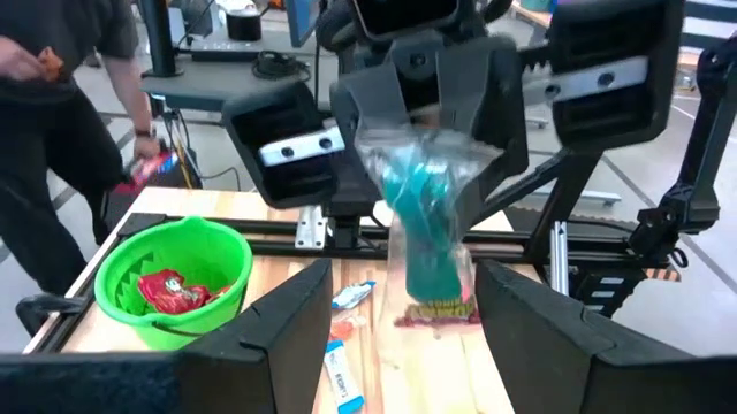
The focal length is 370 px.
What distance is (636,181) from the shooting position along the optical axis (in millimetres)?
2749

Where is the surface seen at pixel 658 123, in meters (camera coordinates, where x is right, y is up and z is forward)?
(0.117, 0.036, 0.151)

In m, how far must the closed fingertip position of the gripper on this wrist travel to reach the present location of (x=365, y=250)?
0.554

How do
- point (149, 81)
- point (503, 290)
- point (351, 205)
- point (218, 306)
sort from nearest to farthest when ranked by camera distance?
point (503, 290), point (218, 306), point (351, 205), point (149, 81)

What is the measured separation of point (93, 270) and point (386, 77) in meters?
0.620

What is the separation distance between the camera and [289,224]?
69.5 cm

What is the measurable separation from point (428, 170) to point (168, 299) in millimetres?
490

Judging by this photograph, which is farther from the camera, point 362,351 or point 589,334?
point 362,351

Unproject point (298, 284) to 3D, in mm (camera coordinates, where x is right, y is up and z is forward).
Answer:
(-17, -17, 86)

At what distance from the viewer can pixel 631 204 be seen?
247.4cm

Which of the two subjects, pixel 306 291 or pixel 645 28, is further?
pixel 645 28

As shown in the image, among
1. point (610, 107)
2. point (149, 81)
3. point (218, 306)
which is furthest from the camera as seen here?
point (149, 81)

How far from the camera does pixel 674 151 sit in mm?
3172

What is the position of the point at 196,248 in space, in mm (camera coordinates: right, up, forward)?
(-243, -53, 514)

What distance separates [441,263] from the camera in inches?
4.02

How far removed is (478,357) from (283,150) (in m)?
0.469

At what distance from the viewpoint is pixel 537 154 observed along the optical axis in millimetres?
2885

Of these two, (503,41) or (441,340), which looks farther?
(441,340)

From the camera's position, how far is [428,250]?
0.329 feet

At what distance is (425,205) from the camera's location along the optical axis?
9.5 cm

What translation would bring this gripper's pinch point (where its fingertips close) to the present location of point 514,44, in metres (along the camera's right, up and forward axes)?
(0.041, 0.079, 0.024)

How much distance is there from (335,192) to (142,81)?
877 millimetres

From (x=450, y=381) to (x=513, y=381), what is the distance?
46.5 cm

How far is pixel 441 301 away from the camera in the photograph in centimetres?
10.7

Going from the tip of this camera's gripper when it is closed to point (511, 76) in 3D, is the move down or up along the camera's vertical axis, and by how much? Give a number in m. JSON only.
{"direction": "up", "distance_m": 0.069}

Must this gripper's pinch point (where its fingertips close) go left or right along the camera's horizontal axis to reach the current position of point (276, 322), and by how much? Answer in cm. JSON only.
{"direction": "left", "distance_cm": 2.7}

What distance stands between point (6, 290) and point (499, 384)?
1936 millimetres
